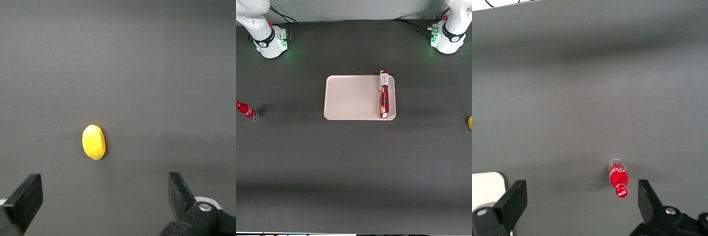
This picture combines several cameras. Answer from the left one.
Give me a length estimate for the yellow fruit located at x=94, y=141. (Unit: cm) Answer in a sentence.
Along its longest axis, the yellow fruit located at x=94, y=141 measures 8.6 cm.
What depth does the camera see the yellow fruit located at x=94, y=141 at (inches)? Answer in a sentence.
The yellow fruit located at x=94, y=141 lies at roughly 20.2 in from the camera.
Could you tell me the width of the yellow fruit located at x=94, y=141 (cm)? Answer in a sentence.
The physical width of the yellow fruit located at x=94, y=141 comes out to 5.6 cm.
